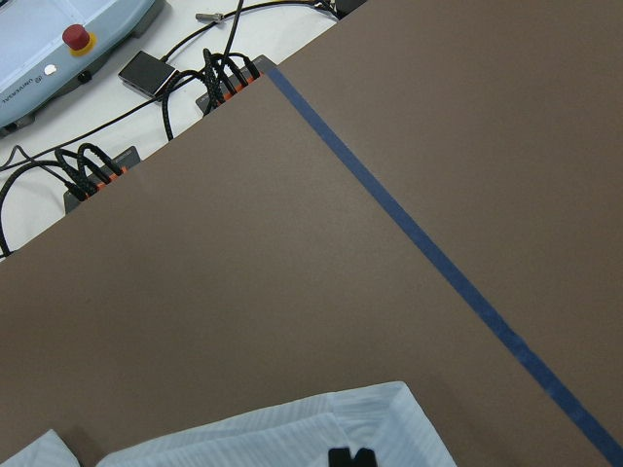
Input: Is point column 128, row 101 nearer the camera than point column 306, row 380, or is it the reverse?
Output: Point column 306, row 380, it seems.
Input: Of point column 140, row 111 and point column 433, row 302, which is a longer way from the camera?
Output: The farther one is point column 140, row 111.
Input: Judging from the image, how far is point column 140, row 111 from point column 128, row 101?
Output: Estimated: 1.0 inches.
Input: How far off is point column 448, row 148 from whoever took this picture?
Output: It's about 12.4 inches away.
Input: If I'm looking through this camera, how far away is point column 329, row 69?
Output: The depth is 14.3 inches.
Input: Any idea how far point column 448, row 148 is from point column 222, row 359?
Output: That's roughly 8.2 inches.
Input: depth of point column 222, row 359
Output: That's 11.4 inches.
